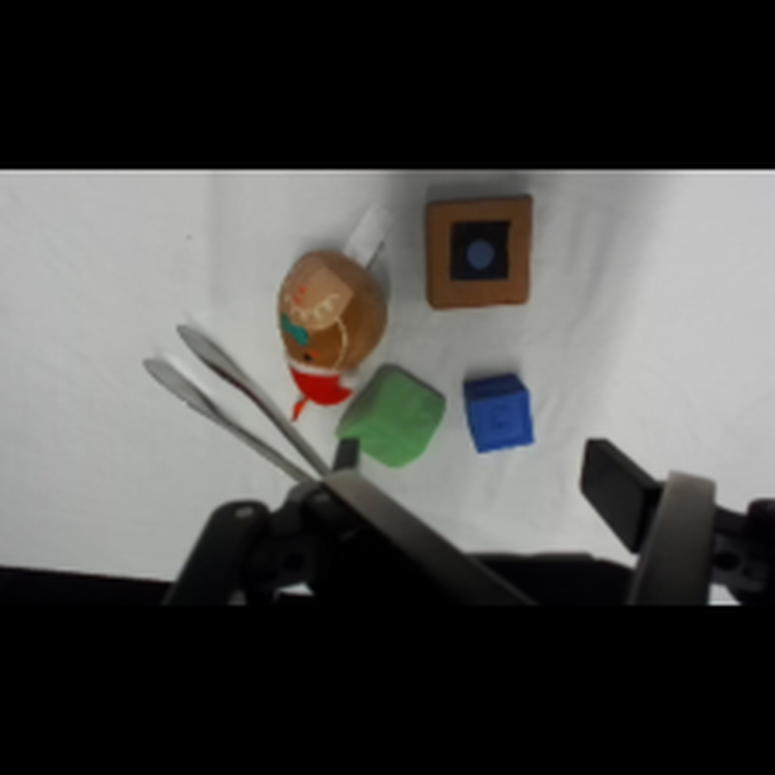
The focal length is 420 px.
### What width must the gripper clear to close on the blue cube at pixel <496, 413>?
5.9 cm

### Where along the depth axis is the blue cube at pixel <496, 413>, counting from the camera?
39.9 cm

